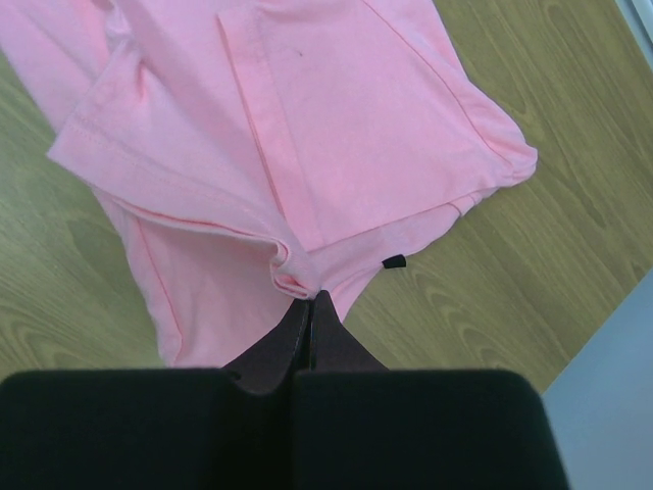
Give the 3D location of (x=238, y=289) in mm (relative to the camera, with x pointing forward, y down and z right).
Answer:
(251, 26, -56)

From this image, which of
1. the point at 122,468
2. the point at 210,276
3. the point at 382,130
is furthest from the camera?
the point at 382,130

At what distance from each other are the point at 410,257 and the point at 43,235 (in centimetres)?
25.3

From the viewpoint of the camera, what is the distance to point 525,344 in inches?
14.17

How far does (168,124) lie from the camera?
0.796ft

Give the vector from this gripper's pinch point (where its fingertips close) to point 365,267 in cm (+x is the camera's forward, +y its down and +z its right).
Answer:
(15.7, -0.4, 3.3)

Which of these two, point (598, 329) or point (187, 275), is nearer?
point (187, 275)

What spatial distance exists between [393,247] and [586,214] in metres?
0.198

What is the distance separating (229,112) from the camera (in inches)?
10.57

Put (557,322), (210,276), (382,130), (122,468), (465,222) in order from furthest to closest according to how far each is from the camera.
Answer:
(557,322) > (465,222) > (382,130) > (210,276) > (122,468)

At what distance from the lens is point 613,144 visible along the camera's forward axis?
0.367 metres

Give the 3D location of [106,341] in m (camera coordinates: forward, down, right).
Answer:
(0.263, 0.061, -0.146)

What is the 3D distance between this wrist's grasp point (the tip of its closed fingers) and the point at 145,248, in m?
0.145

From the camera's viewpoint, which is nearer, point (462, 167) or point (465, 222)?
point (462, 167)

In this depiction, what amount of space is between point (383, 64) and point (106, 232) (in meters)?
0.224

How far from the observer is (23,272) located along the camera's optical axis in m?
0.245

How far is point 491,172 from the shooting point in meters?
0.303

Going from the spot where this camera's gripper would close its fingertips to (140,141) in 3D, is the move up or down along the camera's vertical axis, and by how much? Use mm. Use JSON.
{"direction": "up", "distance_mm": 81}

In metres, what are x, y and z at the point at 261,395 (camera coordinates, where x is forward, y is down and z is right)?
(0.043, 0.016, -0.007)

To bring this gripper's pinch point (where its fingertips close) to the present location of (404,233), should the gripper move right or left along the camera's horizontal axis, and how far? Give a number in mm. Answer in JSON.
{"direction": "right", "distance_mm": 63}

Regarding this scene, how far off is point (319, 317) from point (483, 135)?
0.256 m

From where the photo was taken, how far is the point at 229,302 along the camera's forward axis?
256mm

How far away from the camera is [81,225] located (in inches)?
9.91

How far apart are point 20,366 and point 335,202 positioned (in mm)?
230

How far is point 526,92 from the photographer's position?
1.099ft

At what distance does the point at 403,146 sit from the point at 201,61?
0.154 meters

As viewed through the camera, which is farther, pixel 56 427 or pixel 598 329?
pixel 598 329
